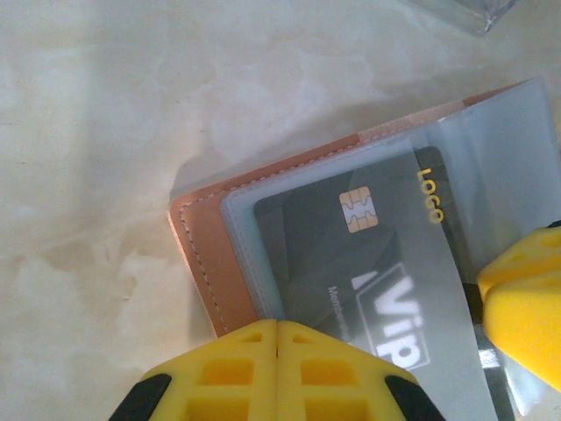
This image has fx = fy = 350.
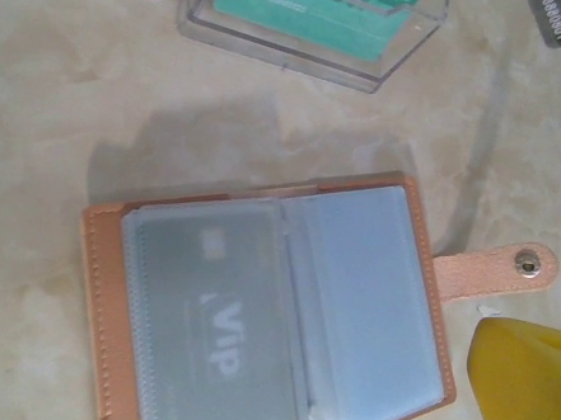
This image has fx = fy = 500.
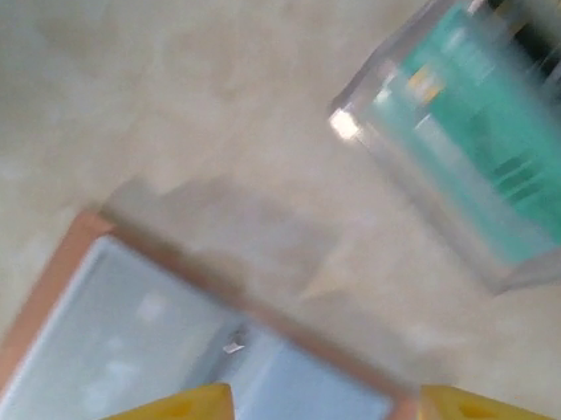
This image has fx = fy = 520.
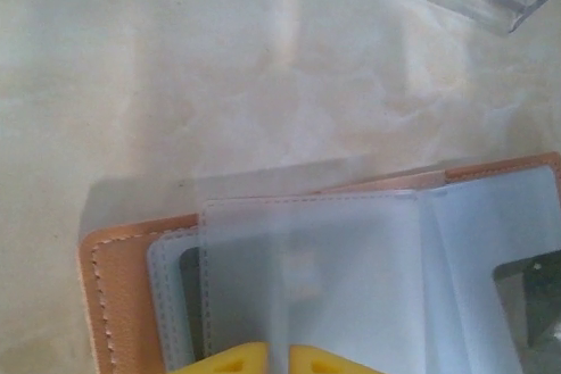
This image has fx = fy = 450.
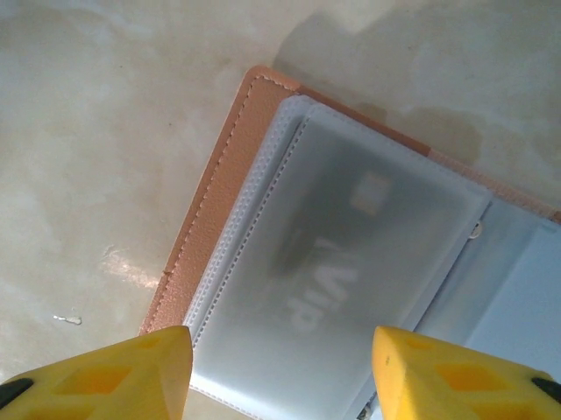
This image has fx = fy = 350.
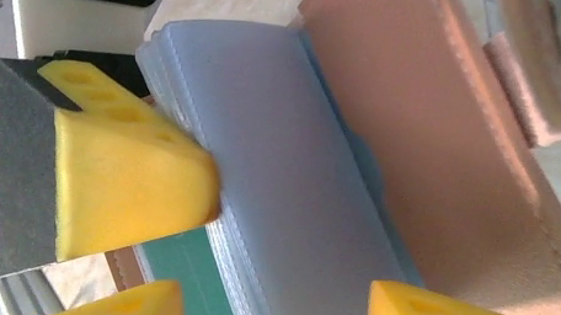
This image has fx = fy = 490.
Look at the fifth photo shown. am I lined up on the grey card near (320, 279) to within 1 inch yes
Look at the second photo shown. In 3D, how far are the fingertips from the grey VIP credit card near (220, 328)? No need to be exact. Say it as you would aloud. four inches
